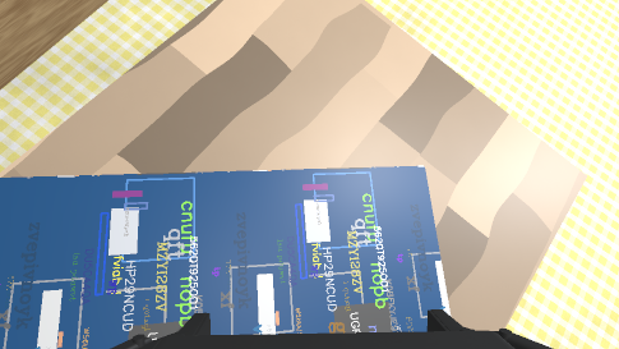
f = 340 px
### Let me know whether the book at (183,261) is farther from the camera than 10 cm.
yes

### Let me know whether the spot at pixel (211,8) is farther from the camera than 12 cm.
yes

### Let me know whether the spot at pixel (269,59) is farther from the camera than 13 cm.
yes

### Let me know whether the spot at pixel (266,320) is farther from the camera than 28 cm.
no

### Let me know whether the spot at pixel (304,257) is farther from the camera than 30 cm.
no

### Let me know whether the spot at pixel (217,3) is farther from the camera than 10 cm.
yes

